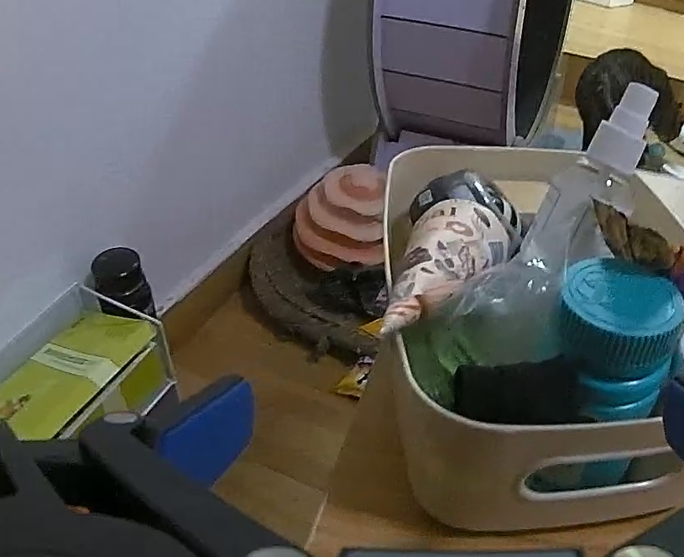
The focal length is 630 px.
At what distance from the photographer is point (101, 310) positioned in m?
0.774

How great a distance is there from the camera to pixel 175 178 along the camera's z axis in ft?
3.029

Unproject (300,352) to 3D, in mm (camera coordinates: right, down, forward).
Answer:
(-72, 123, 1047)

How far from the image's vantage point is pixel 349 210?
1099mm

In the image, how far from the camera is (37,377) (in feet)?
2.203

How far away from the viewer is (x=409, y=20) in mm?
1038

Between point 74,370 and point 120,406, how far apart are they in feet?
0.220

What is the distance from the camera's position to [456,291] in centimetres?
22.1

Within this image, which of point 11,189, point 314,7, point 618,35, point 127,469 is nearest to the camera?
point 127,469

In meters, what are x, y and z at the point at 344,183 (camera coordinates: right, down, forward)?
(0.003, -0.171, 1.130)

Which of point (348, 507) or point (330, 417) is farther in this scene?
point (330, 417)

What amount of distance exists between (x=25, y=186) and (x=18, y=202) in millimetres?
20

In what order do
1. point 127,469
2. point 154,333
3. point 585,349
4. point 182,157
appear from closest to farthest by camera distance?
point 127,469, point 585,349, point 154,333, point 182,157

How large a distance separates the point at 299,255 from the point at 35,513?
43.14 inches

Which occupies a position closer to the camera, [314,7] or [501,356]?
[501,356]

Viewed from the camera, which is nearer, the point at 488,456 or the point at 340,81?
the point at 488,456

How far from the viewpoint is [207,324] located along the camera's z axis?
1.098 meters

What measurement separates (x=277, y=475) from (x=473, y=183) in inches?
26.61

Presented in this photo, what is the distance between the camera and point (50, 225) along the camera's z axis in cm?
72.1

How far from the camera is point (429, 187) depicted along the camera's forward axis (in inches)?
11.83

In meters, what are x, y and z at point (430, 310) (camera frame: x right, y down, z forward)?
(0.030, 0.011, 0.213)

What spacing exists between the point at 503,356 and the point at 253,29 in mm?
907

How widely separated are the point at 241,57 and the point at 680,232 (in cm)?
84.5
